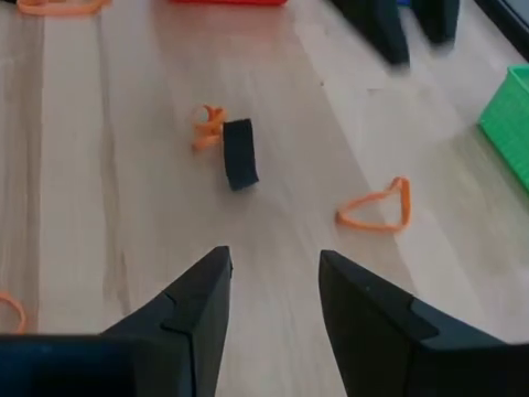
Is the gripper's horizontal pixel coordinate smaller or larger than the orange strip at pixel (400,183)'s, when x is measured from the right edge of the camera image? Answer in JSON. -> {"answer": "larger"}
If the orange strip is the target, which direction of camera turn would worsen the aim, right or left? Answer in JSON. -> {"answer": "left"}
